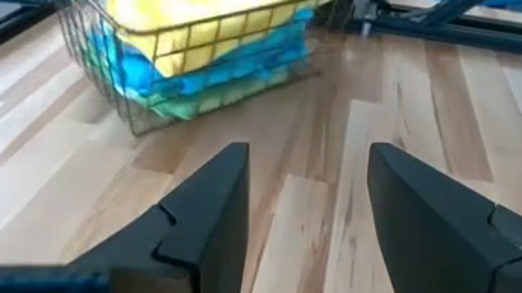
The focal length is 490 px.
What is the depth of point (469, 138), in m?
0.479
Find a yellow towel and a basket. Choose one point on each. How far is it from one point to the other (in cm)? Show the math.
Yellow towel: at (155, 14), depth ≈ 44.8 cm
Basket: at (172, 72), depth ≈ 43.4 cm
Difference across the image ≈ 5.6 cm
Depth difference = 44.8 − 43.4 = 1.4 cm
Straight-line distance = √(difference across the image² + depth difference²) = √(5.6² + 1.4²) = 5.8 cm
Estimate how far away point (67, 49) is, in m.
0.574
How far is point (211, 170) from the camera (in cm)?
8.8
